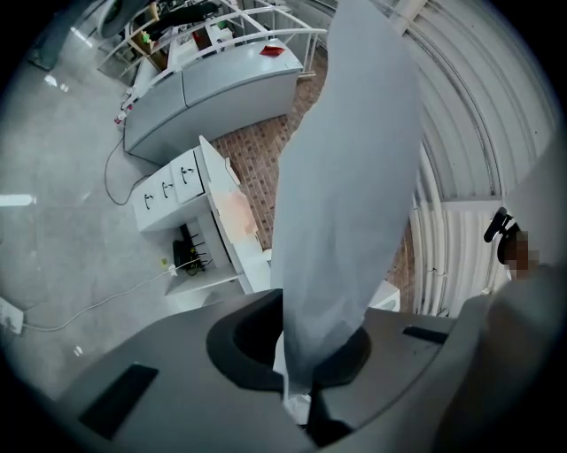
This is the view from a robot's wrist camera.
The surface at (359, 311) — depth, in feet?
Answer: ~0.2 feet
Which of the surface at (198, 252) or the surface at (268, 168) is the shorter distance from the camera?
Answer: the surface at (198, 252)
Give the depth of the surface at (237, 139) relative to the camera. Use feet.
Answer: ~4.3 feet
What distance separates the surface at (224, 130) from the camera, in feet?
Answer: ~3.9 feet
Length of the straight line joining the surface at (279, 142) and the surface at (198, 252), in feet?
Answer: ~4.7 feet
